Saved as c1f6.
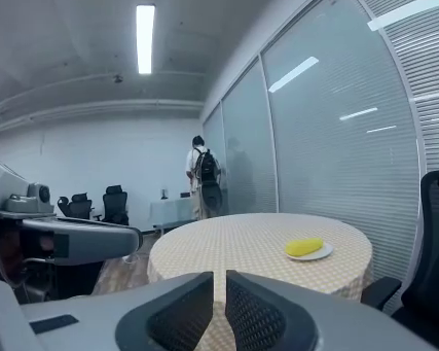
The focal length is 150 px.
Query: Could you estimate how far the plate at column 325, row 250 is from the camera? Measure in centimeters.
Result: 42
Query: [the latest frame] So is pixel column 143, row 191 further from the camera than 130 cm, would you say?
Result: Yes
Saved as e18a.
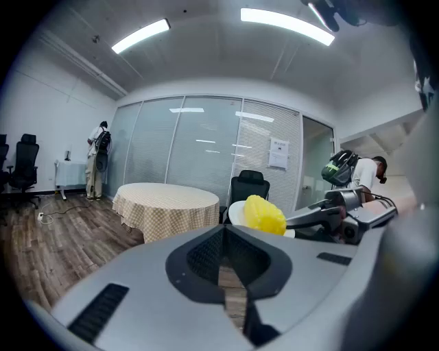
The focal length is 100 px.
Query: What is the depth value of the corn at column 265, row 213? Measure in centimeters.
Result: 13
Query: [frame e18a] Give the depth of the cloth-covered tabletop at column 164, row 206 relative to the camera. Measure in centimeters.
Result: 57
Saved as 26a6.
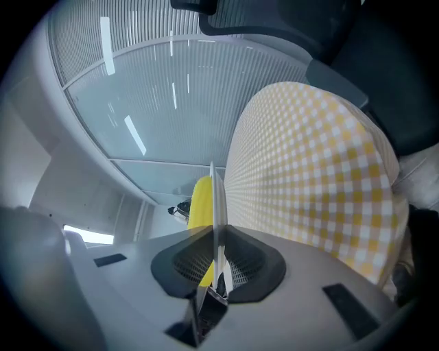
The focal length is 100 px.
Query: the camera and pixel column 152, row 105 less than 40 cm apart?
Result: No
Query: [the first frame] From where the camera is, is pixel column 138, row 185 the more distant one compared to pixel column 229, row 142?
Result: Yes
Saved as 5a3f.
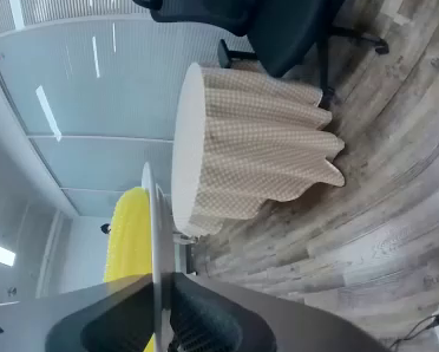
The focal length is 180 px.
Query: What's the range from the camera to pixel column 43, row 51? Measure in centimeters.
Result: 74
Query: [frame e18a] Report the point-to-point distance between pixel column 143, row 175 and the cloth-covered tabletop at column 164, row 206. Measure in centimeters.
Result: 155
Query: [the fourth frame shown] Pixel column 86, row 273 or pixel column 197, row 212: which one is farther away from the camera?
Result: pixel column 86, row 273
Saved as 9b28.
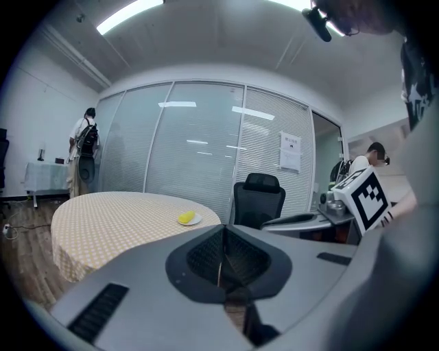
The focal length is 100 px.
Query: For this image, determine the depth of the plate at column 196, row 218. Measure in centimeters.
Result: 57
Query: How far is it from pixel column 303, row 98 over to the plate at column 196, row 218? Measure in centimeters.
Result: 230
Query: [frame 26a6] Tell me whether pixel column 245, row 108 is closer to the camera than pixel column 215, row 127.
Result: Yes
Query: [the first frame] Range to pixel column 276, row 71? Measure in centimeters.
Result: 130
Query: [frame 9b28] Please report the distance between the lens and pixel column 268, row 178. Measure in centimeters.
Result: 93
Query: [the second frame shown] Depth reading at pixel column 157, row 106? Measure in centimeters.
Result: 168
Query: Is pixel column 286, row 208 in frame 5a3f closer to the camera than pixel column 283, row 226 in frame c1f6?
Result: No
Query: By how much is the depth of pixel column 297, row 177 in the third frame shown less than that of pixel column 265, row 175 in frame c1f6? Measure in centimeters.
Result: 140
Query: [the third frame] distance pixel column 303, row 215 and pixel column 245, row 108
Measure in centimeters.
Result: 49
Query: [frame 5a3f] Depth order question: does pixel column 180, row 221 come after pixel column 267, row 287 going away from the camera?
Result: No
